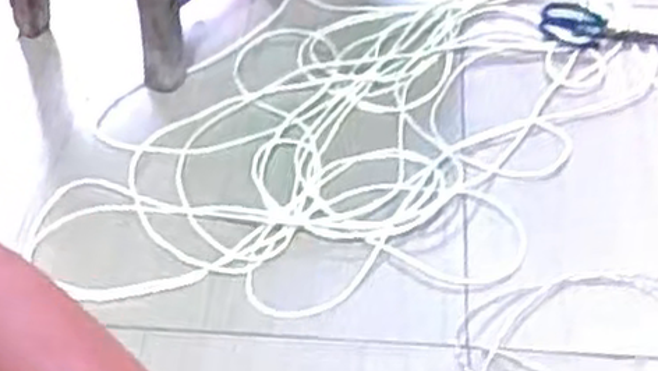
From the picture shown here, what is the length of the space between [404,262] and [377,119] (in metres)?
0.234

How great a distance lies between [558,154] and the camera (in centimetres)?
119.4

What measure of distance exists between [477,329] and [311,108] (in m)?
0.378

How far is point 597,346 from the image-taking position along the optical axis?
1005mm

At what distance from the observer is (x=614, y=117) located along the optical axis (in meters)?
1.243

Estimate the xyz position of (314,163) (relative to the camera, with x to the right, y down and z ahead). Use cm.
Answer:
(-1.7, -2.5, 118.4)

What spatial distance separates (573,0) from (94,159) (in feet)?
2.258

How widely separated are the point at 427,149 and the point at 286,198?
0.609ft

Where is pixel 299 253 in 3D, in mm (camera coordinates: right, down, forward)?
(-33, 74, 1093)

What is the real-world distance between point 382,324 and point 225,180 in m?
0.262

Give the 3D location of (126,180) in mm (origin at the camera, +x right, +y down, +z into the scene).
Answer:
(-235, -5, 1163)

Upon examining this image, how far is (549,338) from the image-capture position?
3.328 feet

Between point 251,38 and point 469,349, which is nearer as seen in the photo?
point 469,349

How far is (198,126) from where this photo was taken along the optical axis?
1.213 metres

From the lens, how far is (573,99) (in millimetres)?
1286

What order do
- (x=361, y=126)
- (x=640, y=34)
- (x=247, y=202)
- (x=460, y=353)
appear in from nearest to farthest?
(x=460, y=353) < (x=247, y=202) < (x=361, y=126) < (x=640, y=34)

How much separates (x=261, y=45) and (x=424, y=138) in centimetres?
25.9

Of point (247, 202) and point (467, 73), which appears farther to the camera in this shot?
point (467, 73)

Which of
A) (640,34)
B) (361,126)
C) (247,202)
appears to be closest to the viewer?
(247,202)

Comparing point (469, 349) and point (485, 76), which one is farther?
point (485, 76)

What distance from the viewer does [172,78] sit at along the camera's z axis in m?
1.264

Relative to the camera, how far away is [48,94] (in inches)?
54.32

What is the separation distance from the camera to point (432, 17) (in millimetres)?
1373
